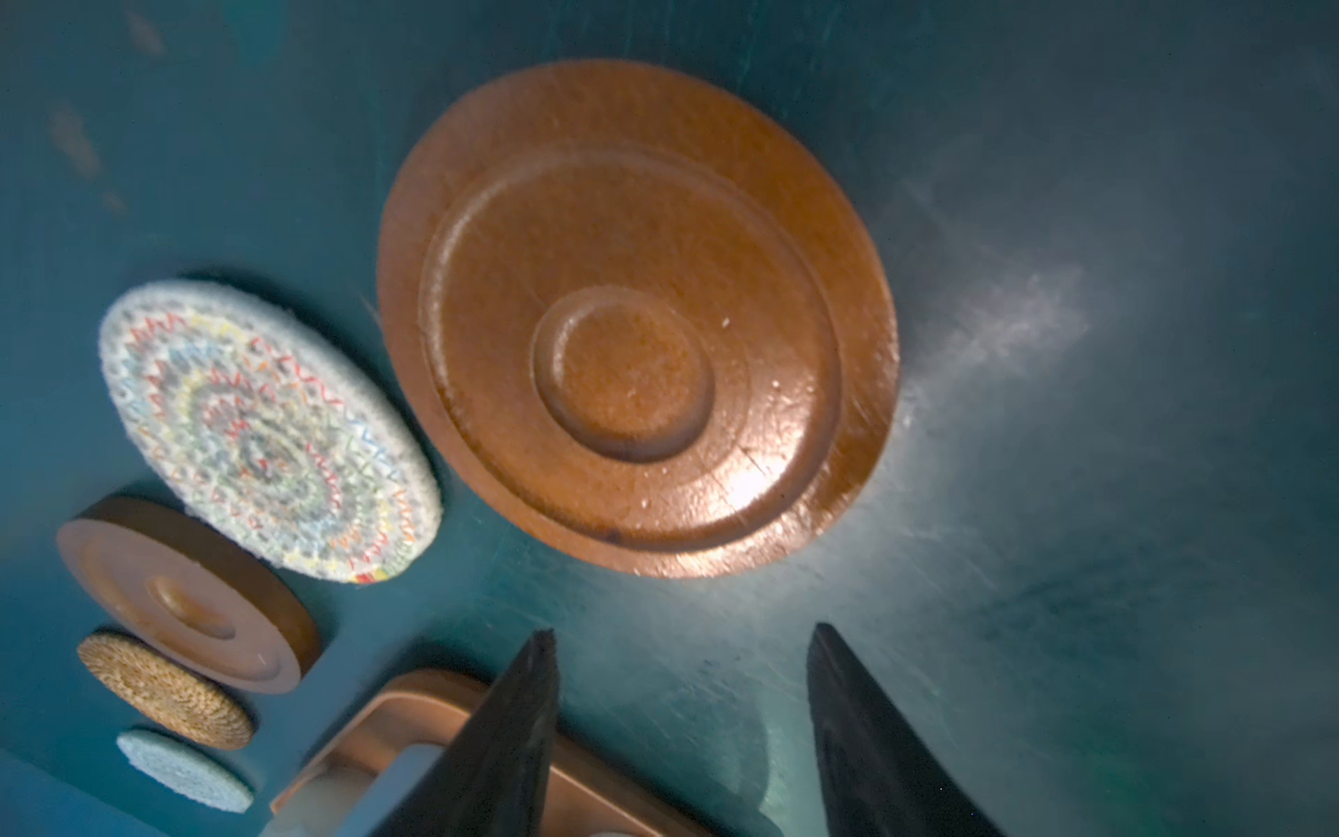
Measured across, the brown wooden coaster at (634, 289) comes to 0.109 m.
